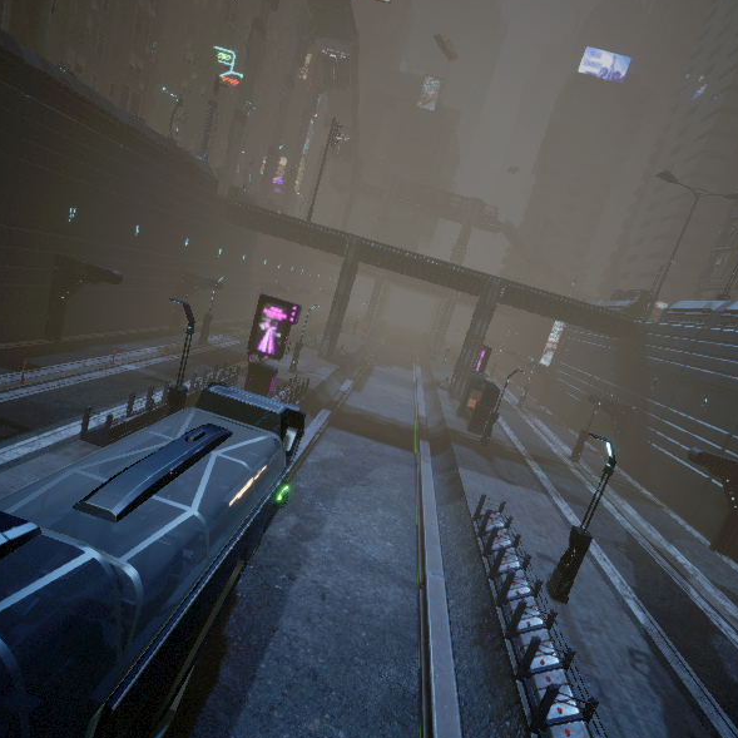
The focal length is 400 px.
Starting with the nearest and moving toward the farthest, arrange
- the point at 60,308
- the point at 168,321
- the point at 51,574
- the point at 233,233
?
1. the point at 51,574
2. the point at 60,308
3. the point at 168,321
4. the point at 233,233

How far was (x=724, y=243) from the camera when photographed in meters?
44.8

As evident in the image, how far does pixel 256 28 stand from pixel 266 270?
25.3 meters

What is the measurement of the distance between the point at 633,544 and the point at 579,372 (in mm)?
27789

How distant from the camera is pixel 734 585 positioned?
1815cm

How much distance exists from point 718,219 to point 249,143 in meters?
71.0

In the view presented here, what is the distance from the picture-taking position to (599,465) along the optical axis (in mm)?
31293

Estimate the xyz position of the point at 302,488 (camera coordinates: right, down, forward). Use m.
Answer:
(-2.91, 5.22, 17.68)

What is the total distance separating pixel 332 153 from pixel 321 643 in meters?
76.7

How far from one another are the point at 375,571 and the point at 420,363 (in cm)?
4970

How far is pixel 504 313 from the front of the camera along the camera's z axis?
233 ft

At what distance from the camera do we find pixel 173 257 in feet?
106

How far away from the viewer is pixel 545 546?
1661 cm

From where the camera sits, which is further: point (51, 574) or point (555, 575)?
point (555, 575)

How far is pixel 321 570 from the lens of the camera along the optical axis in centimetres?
1314

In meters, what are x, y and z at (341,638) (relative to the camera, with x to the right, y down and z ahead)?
(-0.74, 7.26, 10.91)

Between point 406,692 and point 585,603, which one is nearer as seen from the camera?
point 406,692

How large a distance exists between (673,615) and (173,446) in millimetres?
17840

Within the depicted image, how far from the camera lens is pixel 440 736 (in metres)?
8.45

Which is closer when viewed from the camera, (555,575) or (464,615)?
(464,615)

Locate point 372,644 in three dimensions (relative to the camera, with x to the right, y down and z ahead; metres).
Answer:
(0.10, 7.50, 11.00)

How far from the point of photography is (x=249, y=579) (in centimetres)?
1194

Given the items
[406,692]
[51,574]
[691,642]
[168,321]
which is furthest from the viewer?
[168,321]
